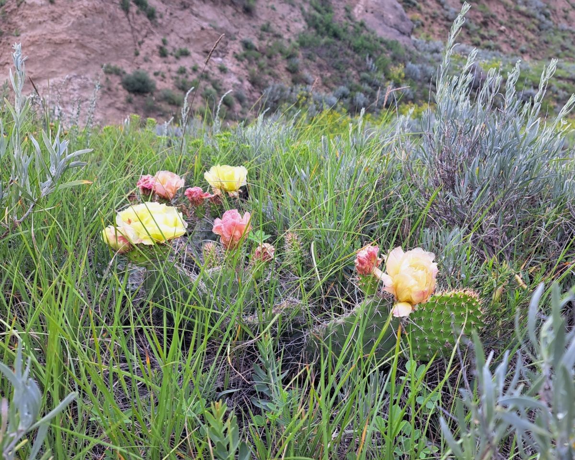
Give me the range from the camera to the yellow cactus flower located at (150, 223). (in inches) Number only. 20.8
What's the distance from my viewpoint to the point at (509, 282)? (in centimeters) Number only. 54.1
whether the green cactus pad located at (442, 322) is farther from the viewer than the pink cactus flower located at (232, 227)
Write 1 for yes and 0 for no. 0
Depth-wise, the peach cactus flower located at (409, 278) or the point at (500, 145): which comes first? peach cactus flower located at (409, 278)
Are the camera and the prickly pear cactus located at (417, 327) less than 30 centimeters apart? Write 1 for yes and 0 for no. 0
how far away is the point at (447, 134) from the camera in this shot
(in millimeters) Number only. 714
